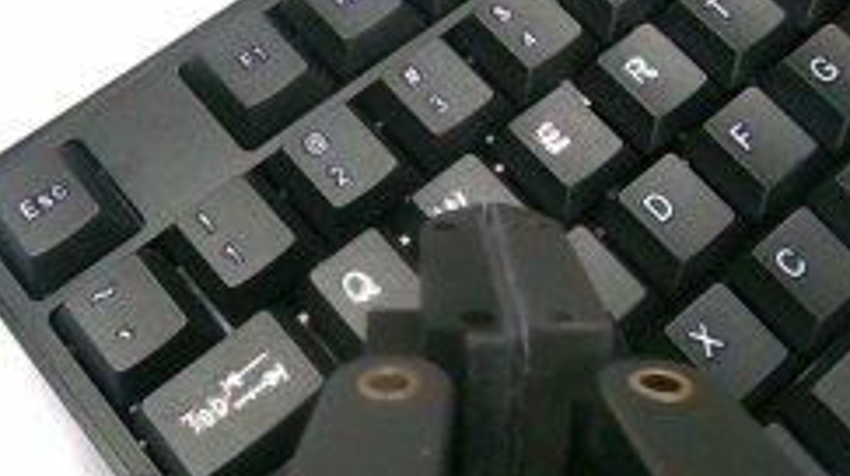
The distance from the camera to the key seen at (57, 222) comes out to 10.8 cm.
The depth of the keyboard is 11.7 cm.
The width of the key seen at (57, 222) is 1.7 cm.
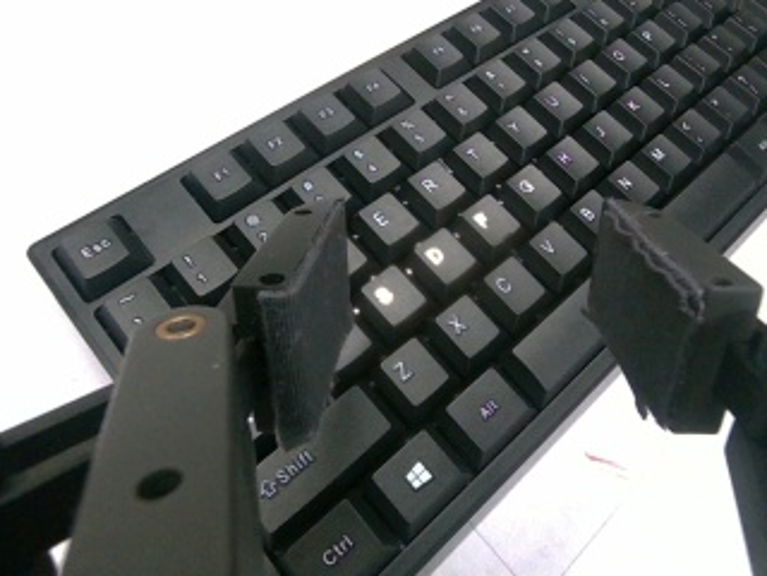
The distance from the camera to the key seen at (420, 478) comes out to 12.3 cm.
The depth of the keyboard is 17.5 cm.
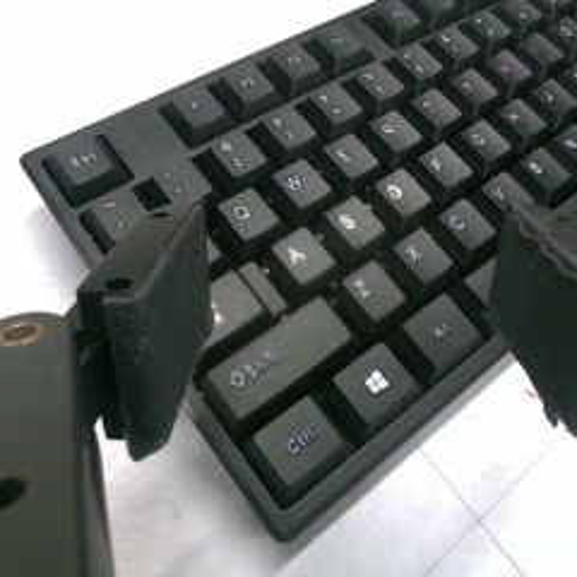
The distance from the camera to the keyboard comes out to 16.1 cm.
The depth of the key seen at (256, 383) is 12.6 cm.
